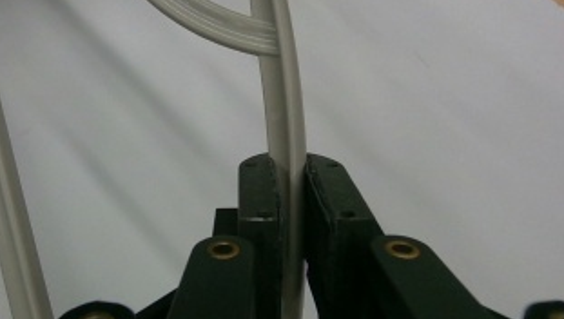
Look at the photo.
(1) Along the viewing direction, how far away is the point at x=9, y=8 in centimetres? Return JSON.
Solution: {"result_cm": 27.2}
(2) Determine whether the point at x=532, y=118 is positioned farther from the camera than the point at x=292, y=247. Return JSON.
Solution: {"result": true}
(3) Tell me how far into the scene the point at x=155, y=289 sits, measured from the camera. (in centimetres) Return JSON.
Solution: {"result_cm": 21.6}
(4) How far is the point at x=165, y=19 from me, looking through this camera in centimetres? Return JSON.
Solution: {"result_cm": 29.3}
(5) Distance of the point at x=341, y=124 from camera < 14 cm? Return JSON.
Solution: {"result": false}
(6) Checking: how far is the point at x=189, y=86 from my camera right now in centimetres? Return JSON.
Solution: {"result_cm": 27.3}
